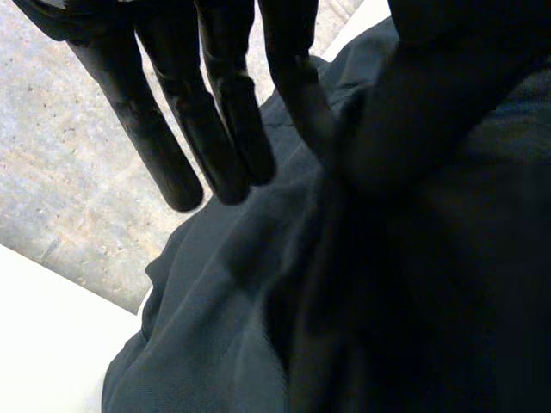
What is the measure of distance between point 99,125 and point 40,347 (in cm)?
27.2

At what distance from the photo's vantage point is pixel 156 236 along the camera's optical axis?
1.599 feet

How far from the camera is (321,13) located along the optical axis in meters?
0.53

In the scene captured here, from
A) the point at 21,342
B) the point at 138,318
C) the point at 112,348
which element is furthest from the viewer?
the point at 138,318

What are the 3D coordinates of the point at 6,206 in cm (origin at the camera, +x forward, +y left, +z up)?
(41.9, 33.8, 0.3)

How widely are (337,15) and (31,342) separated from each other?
0.60 metres

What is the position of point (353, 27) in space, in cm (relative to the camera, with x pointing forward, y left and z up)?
(48.2, -11.1, 26.2)

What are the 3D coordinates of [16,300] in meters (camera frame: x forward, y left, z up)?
(0.362, 0.280, -0.099)

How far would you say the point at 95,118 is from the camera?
0.44 m

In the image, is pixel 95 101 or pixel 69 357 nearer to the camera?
pixel 69 357

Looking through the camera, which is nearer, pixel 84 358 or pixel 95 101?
pixel 84 358

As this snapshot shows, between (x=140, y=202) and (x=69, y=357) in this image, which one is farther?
(x=140, y=202)

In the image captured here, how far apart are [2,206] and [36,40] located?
8.21 inches

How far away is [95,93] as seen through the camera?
1.432 ft

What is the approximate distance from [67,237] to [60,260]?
0.03 meters

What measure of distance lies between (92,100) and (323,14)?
1.206 ft

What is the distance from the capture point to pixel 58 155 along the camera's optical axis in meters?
0.43

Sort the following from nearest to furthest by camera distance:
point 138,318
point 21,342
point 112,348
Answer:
1. point 21,342
2. point 112,348
3. point 138,318

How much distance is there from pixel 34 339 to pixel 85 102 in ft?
0.94

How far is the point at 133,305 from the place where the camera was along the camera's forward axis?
0.49 m

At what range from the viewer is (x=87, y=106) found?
0.43 meters

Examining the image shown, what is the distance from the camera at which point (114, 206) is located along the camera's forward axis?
463 mm

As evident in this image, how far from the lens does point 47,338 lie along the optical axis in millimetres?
347
